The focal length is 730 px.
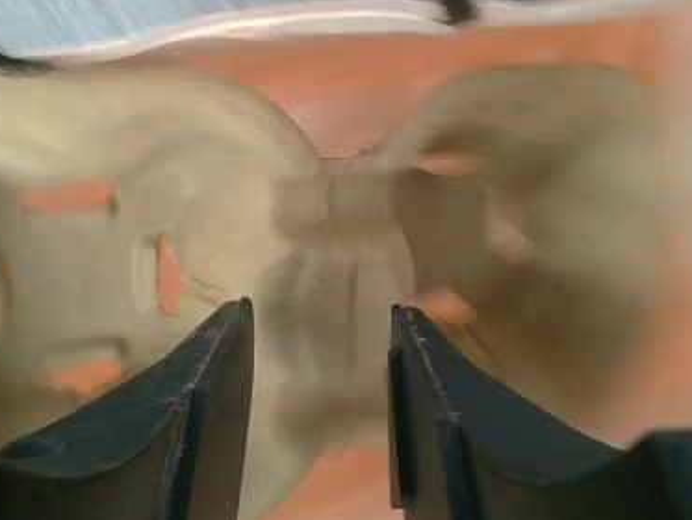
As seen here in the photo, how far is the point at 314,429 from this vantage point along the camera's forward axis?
156mm

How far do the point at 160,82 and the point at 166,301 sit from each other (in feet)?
0.209

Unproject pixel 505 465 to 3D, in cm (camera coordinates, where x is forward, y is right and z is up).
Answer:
(6.7, 1.4, -1.9)

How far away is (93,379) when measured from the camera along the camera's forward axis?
0.185 metres

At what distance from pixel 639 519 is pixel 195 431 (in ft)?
0.214

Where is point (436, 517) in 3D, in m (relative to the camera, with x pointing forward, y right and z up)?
(0.090, 0.011, -0.031)

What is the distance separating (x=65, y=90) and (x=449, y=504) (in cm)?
10.2

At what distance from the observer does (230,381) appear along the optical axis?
0.125m

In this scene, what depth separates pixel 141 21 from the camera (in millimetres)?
382

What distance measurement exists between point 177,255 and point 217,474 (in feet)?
0.237

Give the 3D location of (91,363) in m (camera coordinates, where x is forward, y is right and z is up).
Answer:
(0.184, -0.065, -0.026)

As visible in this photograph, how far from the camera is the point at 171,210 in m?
0.166

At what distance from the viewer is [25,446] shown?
74 millimetres

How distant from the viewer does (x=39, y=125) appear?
139mm

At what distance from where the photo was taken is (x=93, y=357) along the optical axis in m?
0.184

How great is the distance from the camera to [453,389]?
9.7 centimetres

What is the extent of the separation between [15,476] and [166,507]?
0.040m

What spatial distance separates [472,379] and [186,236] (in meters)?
0.091
